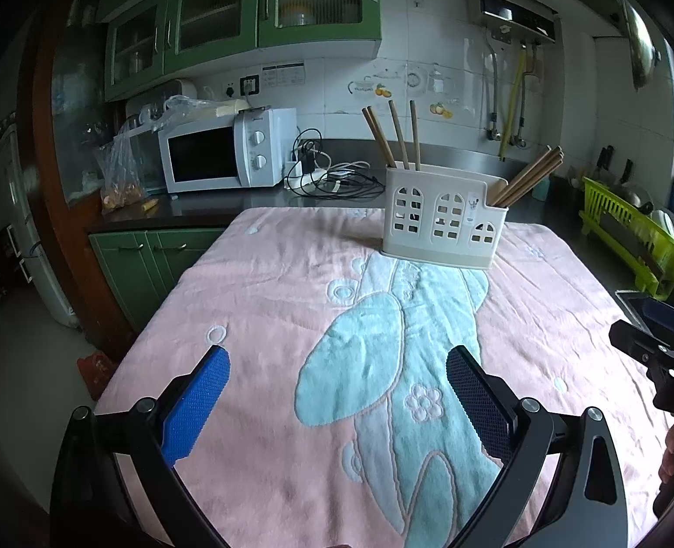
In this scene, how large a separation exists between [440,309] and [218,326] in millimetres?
273

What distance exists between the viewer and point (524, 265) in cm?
39.9

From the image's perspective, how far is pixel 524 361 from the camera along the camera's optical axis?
24.0cm

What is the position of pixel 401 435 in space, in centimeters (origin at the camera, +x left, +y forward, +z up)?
(-5.4, 19.3, -13.6)

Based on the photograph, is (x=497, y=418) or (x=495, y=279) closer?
(x=497, y=418)

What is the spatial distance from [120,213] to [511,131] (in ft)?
5.276

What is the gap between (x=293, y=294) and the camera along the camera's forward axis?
0.344 meters

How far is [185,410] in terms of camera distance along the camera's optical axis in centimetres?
7.0

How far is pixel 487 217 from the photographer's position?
13.66 inches

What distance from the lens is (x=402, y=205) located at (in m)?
0.378

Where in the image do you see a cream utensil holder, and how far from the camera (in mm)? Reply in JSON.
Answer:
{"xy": [443, 223], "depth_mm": 371}

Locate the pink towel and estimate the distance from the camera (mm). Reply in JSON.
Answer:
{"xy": [292, 295], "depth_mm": 342}

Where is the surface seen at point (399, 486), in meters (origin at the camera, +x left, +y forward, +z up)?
(-0.047, 0.155, -0.163)

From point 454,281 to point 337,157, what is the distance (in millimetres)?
832

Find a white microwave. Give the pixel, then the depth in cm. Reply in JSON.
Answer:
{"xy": [225, 153], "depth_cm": 71.5}

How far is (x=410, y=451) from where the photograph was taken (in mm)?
180

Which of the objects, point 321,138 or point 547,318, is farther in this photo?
point 321,138

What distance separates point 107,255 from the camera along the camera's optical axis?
0.756 metres

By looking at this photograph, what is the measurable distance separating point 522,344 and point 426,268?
18.6cm

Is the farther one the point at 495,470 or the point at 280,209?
the point at 280,209
